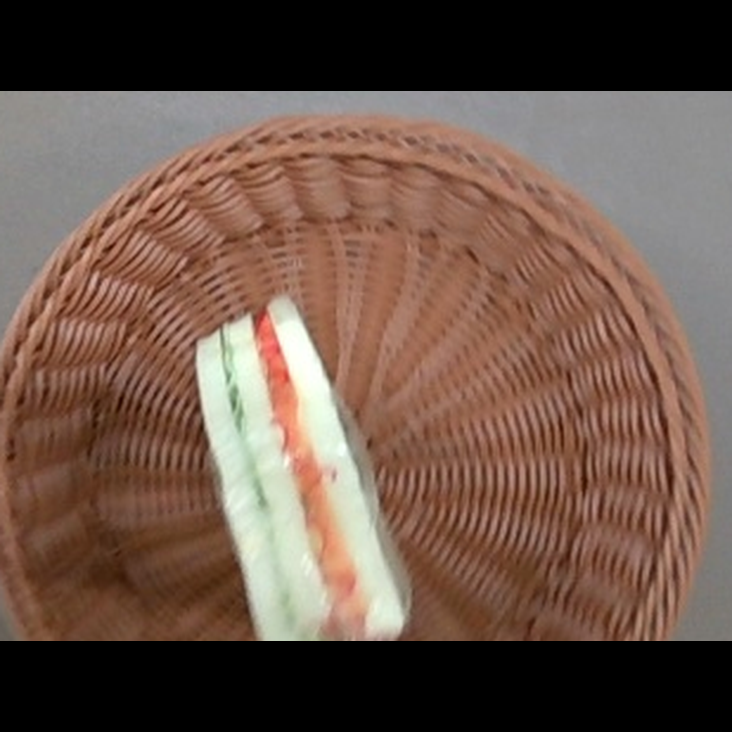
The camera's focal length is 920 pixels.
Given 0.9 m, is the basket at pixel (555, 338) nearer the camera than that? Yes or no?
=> yes
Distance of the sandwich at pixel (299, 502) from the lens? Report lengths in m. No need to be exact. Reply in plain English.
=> Roughly 0.32 m.
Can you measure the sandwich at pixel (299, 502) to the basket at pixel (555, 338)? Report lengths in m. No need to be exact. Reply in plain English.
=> roughly 0.15 m
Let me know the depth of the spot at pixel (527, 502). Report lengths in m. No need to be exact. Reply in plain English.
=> I'd say 0.41 m.
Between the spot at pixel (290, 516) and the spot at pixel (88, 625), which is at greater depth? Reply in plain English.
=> That would be the spot at pixel (88, 625).
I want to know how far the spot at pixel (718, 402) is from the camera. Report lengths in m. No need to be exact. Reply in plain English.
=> That's 0.43 m.
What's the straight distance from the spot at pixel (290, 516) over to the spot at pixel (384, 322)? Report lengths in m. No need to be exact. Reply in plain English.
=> Close to 0.11 m.
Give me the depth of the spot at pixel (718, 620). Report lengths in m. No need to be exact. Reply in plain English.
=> 0.44 m or so.
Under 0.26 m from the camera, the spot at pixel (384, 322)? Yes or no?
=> no
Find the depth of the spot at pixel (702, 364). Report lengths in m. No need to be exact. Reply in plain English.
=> 0.43 m or so.
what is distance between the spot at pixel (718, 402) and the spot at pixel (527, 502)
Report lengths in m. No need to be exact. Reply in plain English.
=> About 0.10 m.
